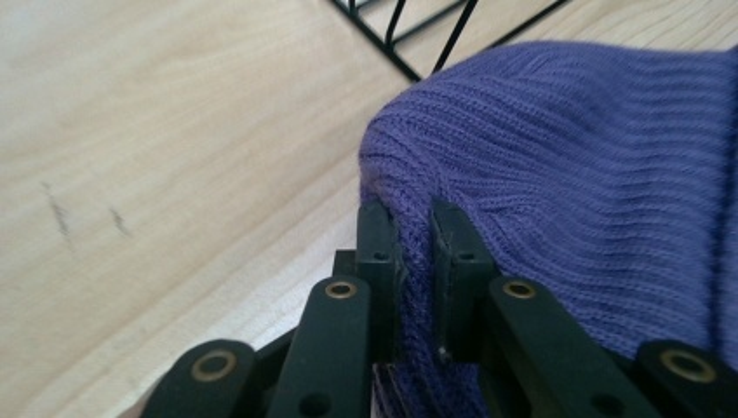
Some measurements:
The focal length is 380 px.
(1) How much distance separates the camera from the hat @ (592, 201)?
Solution: approximately 5.6 inches
(2) How much distance separates the camera from the spot at (308, 18)?
Solution: approximately 7.9 inches
(3) How much distance separates the camera from the spot at (359, 82)?
Solution: approximately 7.2 inches
(4) How much distance separates the camera from the spot at (486, 338)?
Solution: approximately 3.0 inches
(5) How much distance separates the camera from the spot at (411, 201)?
Solution: approximately 4.0 inches
(6) How much distance separates the camera from the spot at (399, 392)?
Solution: approximately 3.5 inches
(7) how far away is the spot at (608, 164) from the camera in this shot
Solution: approximately 6.0 inches
